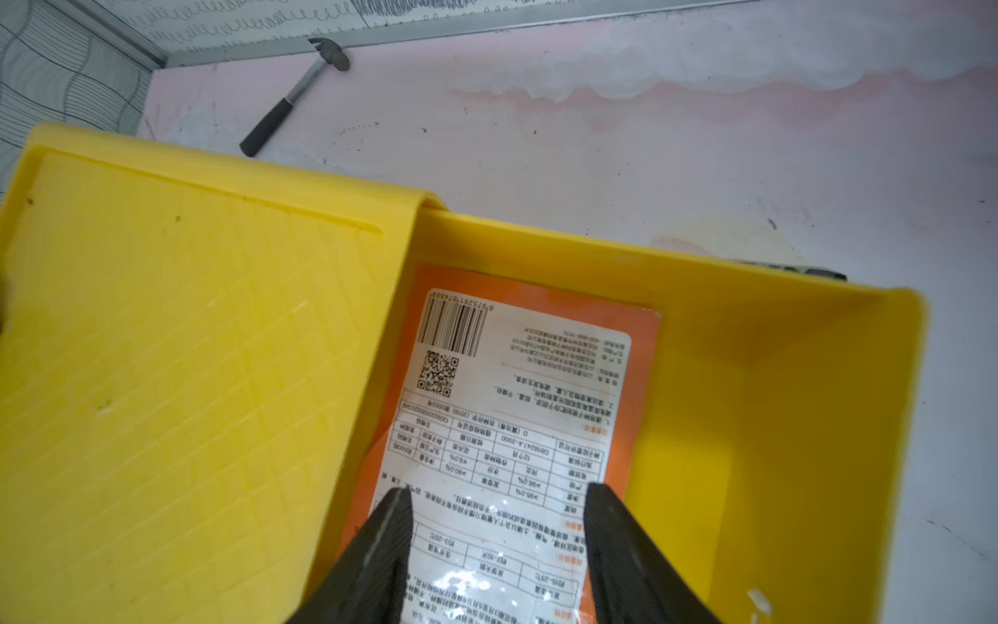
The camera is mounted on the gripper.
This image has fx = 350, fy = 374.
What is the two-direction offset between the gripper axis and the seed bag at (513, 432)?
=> 0.3 inches to the right; 0.8 inches down
